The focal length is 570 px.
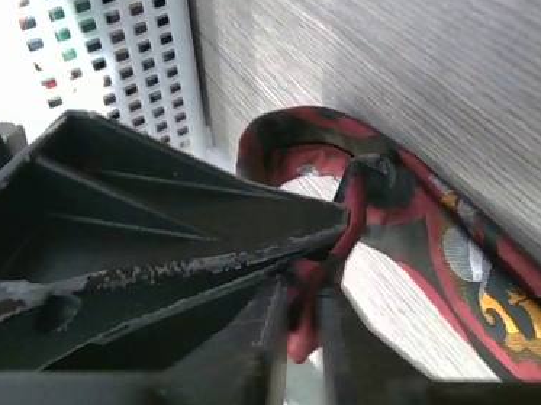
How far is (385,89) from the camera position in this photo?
18.2 cm

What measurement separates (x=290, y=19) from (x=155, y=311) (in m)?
0.143

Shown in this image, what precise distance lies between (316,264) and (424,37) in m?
0.070

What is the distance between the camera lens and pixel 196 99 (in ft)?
1.170

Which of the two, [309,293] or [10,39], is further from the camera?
[10,39]

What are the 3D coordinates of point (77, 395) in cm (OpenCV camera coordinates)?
(-1.2, 1.2, 3.4)

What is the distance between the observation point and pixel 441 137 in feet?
0.537

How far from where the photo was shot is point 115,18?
298 mm

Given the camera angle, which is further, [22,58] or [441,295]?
[22,58]

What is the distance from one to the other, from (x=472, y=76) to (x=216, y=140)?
0.251 metres

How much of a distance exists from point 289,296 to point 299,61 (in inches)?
4.82

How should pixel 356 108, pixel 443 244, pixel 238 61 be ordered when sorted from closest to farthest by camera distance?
1. pixel 443 244
2. pixel 356 108
3. pixel 238 61

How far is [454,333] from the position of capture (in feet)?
0.627

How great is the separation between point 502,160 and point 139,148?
0.314 ft

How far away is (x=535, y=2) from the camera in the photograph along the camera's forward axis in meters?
0.119

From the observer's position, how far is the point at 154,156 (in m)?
0.157

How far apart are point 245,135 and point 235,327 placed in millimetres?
111

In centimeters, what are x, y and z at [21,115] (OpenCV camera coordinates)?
(-12.3, -4.3, 29.3)

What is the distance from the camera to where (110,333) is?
4.79 inches

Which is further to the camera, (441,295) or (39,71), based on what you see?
(39,71)

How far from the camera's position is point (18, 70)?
0.920ft

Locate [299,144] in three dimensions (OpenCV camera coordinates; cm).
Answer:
(1.1, -2.1, 20.8)

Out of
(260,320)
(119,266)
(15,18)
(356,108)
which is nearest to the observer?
(260,320)
